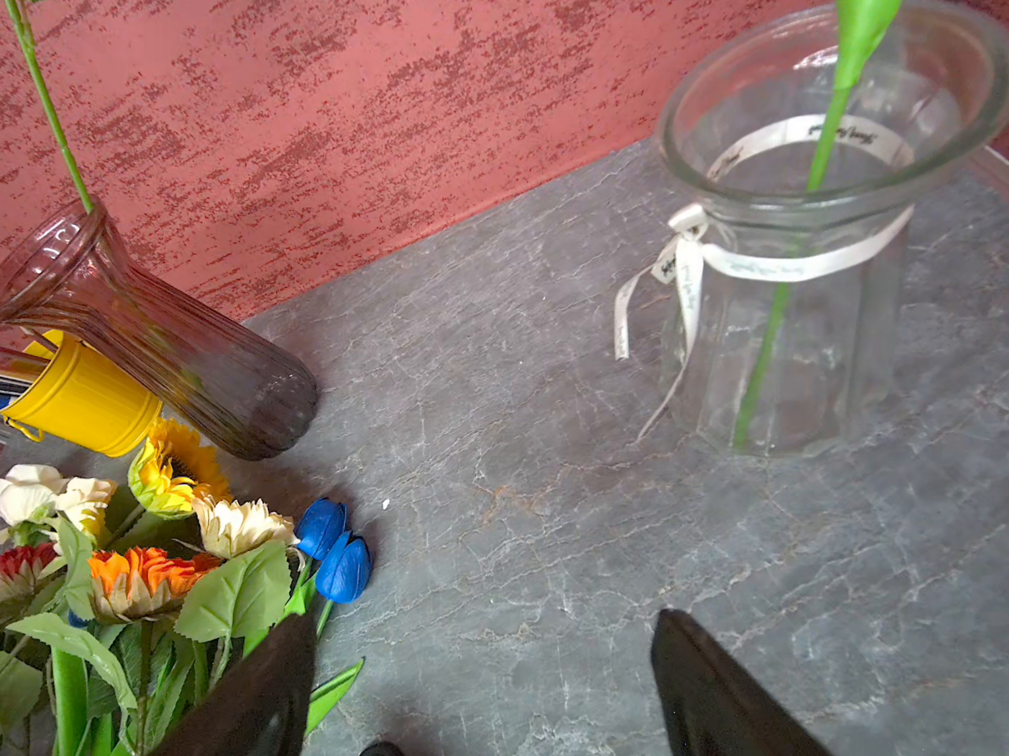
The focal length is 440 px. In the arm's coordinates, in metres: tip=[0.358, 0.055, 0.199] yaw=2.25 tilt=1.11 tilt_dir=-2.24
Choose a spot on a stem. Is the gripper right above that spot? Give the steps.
Stem: pixel (839, 100)
Spot straight below the gripper: (619, 687)
Offset right in the image: about 0.129 m
Offset up in the image: about 0.157 m
Image right, in the arm's axes = (cos(yaw), sin(yaw)) = (cos(2.25), sin(2.25)) = (-0.628, 0.778)
Image up, in the arm's axes = (-sin(yaw), cos(yaw)) = (-0.778, -0.628)
Move = offset right * image right + offset up * image up = 0.129 * (-0.628, 0.778) + 0.157 * (-0.778, -0.628) = (-0.203, 0.002) m
Goal = tip + move = (0.358, 0.055) + (-0.203, 0.002) = (0.155, 0.057) m
Distance to move = sqrt((-0.203)^2 + 0.002^2) = 0.203 m
Lined up (within 0.02 m)? 0.203 >= 0.02, so no
